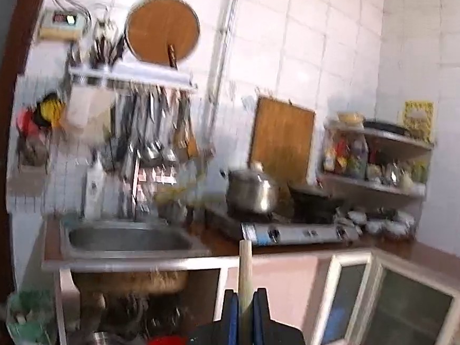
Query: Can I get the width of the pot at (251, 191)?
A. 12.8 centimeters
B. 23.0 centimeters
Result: B
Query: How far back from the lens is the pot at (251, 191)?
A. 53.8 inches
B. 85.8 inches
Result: A
